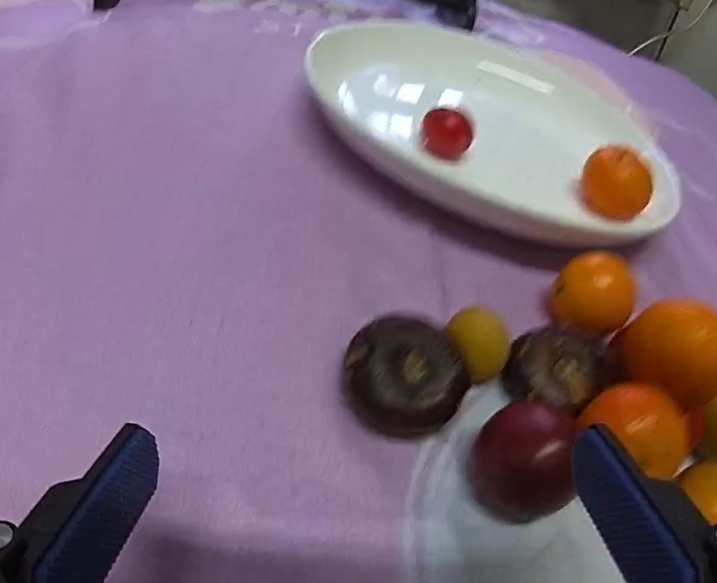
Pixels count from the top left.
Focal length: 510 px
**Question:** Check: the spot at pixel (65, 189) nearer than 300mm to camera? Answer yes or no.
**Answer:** Yes.

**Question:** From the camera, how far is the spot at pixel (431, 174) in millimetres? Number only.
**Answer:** 218

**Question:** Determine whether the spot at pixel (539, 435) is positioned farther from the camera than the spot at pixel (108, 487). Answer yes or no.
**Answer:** Yes.

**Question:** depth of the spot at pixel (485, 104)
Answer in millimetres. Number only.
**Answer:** 354

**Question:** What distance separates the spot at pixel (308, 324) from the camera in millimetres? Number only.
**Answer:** 192

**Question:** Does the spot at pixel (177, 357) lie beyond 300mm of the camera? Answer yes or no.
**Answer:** No.

